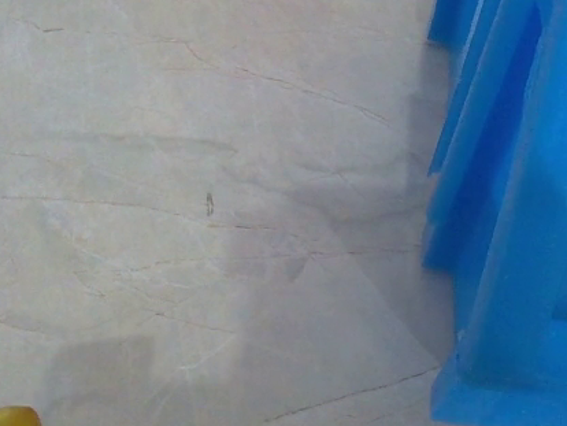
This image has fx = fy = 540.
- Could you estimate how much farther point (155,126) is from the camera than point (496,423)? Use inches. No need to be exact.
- 4 in
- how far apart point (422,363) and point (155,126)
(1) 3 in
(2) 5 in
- 2
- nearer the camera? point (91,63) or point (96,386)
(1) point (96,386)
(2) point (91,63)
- 1
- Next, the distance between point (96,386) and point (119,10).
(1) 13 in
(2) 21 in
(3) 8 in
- 3
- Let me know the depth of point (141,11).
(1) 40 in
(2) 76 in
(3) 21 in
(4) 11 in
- 4
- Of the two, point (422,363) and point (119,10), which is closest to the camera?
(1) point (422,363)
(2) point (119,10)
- 1
